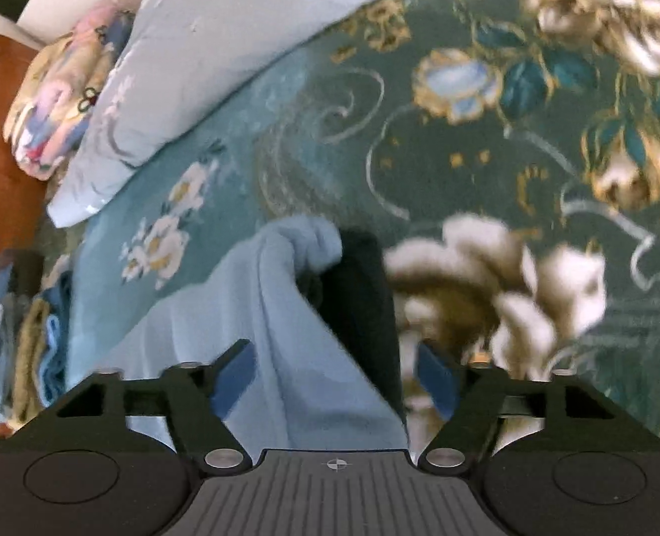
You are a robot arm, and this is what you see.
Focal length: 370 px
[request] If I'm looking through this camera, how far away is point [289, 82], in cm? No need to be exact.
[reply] Approximately 36 centimeters.
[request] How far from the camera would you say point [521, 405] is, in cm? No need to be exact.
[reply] Approximately 8 centimeters.
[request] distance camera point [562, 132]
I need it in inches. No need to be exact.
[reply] Approximately 7 inches.
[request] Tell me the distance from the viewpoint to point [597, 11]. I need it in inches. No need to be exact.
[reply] Approximately 7 inches.
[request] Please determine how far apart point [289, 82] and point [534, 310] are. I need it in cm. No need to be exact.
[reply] Approximately 32 centimeters.
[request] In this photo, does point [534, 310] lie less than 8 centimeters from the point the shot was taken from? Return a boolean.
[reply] False
